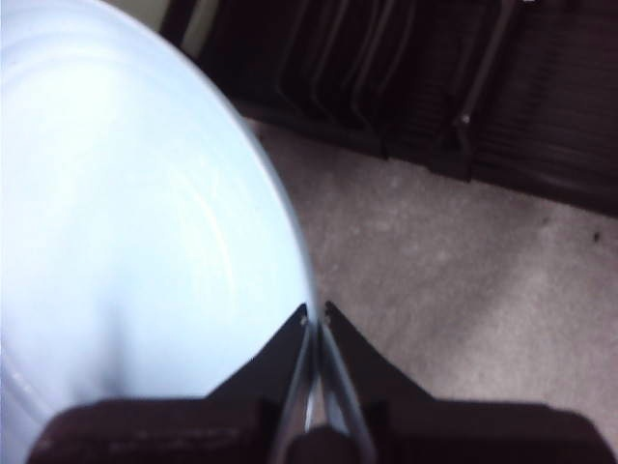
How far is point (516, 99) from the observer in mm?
241

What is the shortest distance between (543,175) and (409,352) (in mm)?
120

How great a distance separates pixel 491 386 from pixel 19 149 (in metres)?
0.25

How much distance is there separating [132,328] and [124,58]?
0.10m

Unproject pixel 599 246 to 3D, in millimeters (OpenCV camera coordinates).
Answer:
(143, 8, 221)

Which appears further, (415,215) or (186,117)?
(415,215)

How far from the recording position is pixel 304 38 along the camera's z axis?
8.71 inches

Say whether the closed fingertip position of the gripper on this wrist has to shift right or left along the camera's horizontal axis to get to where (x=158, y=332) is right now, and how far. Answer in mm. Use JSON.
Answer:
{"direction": "left", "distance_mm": 62}

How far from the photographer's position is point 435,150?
0.23 meters

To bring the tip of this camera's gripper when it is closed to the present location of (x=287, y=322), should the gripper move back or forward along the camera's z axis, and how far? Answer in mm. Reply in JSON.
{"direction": "back", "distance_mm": 19}

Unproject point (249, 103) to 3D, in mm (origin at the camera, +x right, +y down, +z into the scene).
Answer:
(-46, -87, 299)

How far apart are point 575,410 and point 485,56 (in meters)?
0.17

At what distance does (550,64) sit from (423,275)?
13.4 cm

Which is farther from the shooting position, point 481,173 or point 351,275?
point 351,275

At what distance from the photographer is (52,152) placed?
169mm

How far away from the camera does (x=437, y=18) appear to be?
0.847 feet

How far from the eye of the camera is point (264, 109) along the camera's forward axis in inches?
11.50

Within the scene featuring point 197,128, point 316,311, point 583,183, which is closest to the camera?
point 316,311

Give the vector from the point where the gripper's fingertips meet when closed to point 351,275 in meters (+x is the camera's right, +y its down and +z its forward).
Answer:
(0.022, 0.003, 0.141)

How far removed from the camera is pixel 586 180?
21.1 cm

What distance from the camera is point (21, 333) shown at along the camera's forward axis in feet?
0.65

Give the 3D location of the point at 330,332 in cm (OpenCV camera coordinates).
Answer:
(0.3, 2.5, 10.8)

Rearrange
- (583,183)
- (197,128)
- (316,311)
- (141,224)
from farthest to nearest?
1. (583,183)
2. (141,224)
3. (197,128)
4. (316,311)

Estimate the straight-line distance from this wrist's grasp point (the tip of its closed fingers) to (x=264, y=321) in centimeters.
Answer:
2.4

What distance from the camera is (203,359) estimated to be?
0.541 ft

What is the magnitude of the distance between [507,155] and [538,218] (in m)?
0.04

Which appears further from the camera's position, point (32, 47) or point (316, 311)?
point (32, 47)
